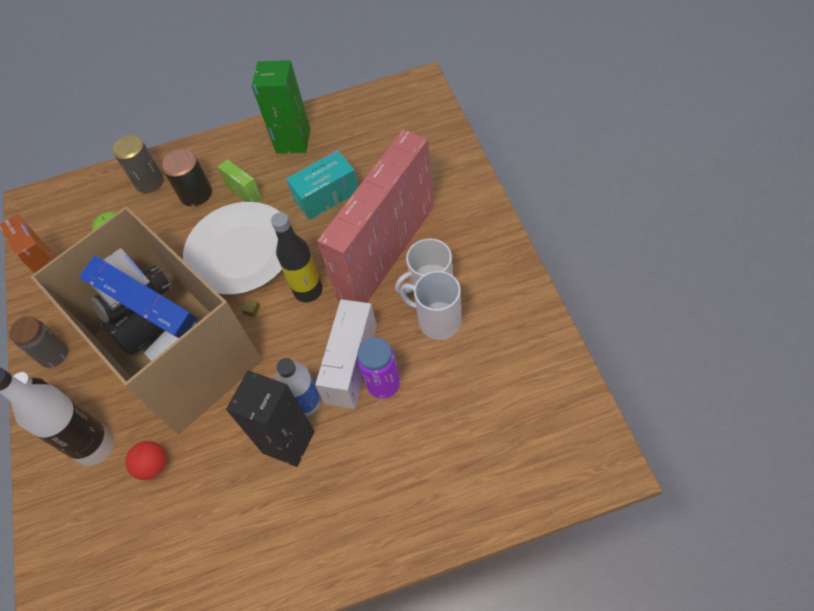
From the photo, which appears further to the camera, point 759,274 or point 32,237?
point 759,274

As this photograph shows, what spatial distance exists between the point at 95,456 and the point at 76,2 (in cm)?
255.8

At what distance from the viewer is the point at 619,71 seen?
253.9 centimetres

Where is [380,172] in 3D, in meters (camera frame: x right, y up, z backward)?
(-0.048, 0.240, -1.269)

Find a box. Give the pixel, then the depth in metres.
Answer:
(137,297), 1.166 metres

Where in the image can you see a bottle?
[299,384]

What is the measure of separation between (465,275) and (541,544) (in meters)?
0.778

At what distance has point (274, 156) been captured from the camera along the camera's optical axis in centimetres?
158.8

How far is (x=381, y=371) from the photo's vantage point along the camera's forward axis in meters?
1.168

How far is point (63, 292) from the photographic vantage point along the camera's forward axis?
4.154 feet

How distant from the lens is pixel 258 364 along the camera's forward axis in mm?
1323

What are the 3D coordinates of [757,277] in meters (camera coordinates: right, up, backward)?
(1.033, 0.081, -2.066)

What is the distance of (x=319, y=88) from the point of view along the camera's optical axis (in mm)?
2634

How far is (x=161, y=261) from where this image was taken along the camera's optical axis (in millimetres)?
1402

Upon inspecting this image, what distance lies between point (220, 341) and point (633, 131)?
1.746m

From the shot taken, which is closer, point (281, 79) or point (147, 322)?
point (147, 322)

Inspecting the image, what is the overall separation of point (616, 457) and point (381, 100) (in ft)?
3.171

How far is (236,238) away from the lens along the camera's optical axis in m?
1.474

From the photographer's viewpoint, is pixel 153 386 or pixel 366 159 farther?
pixel 366 159
